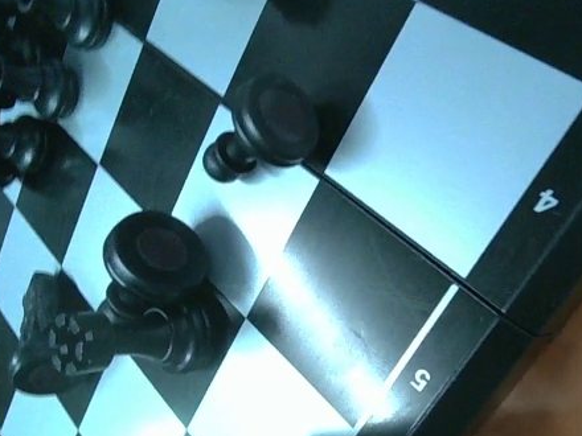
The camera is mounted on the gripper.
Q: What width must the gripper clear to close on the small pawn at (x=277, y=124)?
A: 1.3 cm
